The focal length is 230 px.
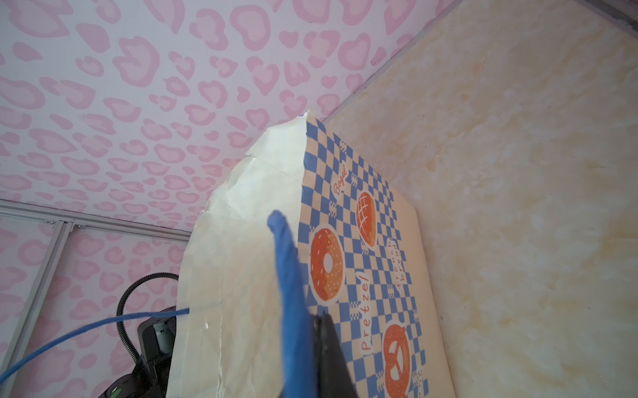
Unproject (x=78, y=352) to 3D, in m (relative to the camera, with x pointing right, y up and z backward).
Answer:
(-0.674, -0.404, -0.618)

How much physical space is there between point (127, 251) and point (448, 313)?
98.5 centimetres

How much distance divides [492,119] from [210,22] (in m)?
0.49

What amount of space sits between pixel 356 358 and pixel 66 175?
85.0cm

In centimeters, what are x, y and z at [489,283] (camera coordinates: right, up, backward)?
(21.8, -10.1, -28.8)

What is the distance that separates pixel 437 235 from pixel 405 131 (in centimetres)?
18.9

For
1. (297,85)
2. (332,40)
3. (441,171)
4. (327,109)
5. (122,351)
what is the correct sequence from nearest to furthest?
1. (441,171)
2. (332,40)
3. (297,85)
4. (327,109)
5. (122,351)

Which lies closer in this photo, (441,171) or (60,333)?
(441,171)

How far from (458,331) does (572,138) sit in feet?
0.86

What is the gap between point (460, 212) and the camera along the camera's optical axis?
1.081 feet

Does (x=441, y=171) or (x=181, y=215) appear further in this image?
(x=181, y=215)

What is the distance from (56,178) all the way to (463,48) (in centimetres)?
100.1

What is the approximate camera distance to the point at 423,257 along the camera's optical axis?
1.050 feet

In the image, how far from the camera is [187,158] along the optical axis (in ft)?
2.07

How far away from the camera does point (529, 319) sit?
10.12 inches

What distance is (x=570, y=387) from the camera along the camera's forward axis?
227mm

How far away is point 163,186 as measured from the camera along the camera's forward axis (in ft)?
2.29

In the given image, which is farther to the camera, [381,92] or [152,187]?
[152,187]

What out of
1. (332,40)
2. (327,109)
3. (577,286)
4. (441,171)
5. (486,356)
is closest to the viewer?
(577,286)

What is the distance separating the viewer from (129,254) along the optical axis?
79.0 centimetres

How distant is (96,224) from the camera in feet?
2.42

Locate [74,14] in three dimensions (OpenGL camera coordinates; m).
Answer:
(-0.393, 0.278, -0.357)

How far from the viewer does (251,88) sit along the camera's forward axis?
506 millimetres
